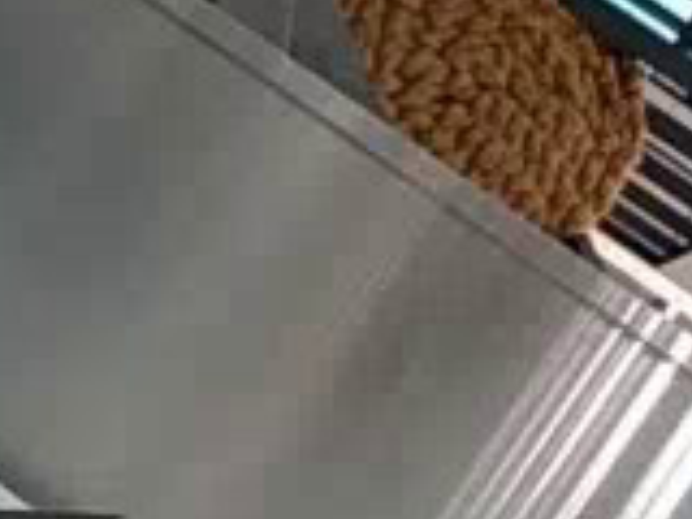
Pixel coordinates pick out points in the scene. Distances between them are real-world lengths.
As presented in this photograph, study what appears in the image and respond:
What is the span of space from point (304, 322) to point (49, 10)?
0.263m

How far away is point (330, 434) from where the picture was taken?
57.6 cm

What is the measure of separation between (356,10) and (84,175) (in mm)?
582

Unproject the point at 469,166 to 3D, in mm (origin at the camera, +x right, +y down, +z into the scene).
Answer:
(160, -120, 1187)

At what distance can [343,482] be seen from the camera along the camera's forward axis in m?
0.574

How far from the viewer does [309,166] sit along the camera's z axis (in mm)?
584

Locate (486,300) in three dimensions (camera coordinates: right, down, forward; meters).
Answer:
(0.086, 0.024, 0.559)

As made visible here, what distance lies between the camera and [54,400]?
61.5cm

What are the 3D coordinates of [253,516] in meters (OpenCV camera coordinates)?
(-0.053, 0.154, 0.585)

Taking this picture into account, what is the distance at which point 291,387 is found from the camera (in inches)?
22.93

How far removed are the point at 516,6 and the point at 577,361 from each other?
2.299 feet

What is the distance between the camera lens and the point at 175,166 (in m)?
0.604

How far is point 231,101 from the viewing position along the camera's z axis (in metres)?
0.597

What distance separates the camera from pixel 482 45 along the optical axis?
3.703 ft

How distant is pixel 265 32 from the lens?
2.348ft

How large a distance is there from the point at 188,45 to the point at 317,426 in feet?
0.825

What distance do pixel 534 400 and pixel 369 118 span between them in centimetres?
19.7

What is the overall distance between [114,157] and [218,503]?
224mm
